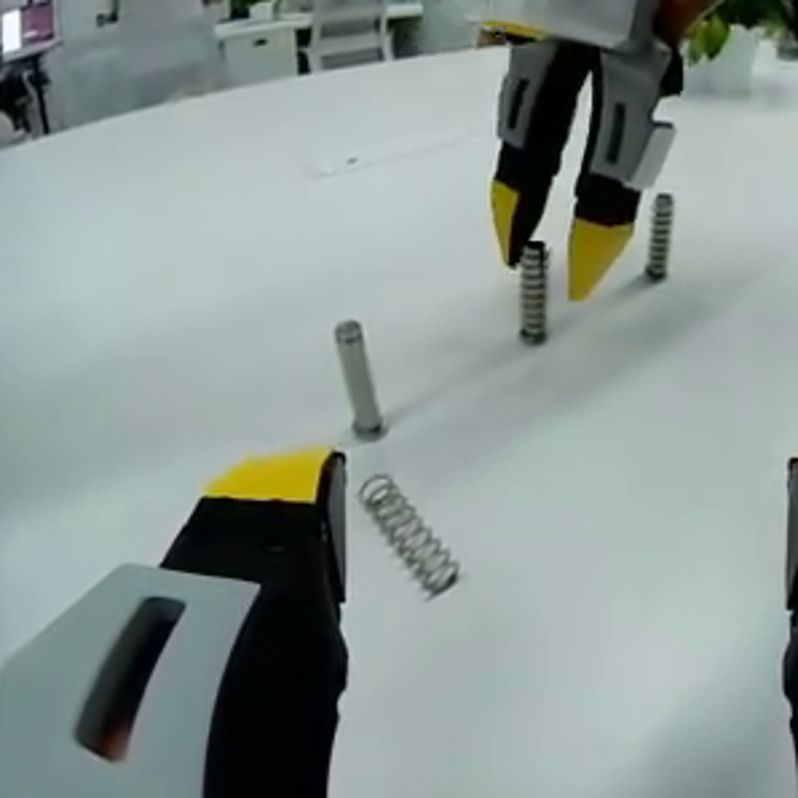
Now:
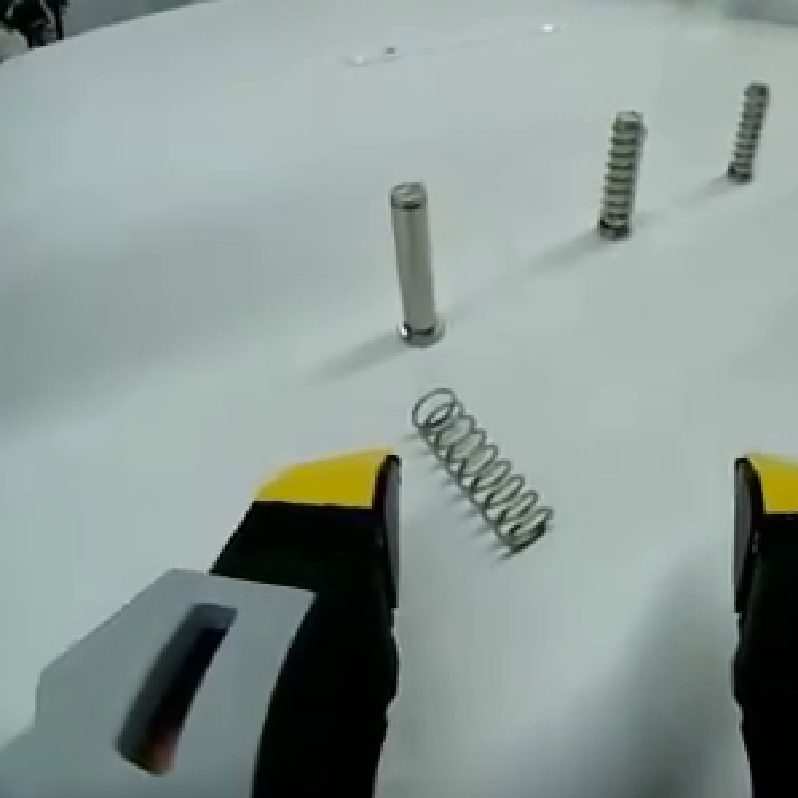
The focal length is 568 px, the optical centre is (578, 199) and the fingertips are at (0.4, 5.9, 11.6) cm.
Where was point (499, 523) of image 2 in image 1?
[421, 573]
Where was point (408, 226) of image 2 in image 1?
[350, 355]
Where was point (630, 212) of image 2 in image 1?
[545, 322]
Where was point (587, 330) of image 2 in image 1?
[504, 427]
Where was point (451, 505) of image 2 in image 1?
[388, 561]
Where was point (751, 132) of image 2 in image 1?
[662, 237]
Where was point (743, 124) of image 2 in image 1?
[654, 230]
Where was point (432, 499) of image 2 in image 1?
[374, 557]
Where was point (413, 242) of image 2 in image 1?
[353, 368]
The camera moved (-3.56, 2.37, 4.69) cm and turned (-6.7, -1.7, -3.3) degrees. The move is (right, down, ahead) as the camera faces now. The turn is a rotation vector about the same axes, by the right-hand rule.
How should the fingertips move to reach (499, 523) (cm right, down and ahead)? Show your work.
Match in image 1: (421, 573)
Lens distortion: too large to triangulate
Estimated depth ≈ 12.7 cm
Right of the camera ≈ -2.0 cm
Down from the camera ≈ 8.2 cm
From the fingertips = (right, down, depth) - fingertips = (-2.0, 8.2, 12.7) - (0.4, 5.9, 11.6) = (-2.4, 2.3, 1.1) cm
Would the fingertips close on that exact spot? no
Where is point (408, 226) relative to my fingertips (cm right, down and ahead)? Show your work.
Match in image 1: (350, 355)
Lens distortion: too large to triangulate
Estimated depth ≈ 16.8 cm
Right of the camera ≈ -5.2 cm
Down from the camera ≈ 0.8 cm
From the fingertips = (right, down, depth) - fingertips = (-5.2, 0.8, 16.8) - (0.4, 5.9, 11.6) = (-5.6, -5.1, 5.2) cm
Would the fingertips close on that exact spot? no
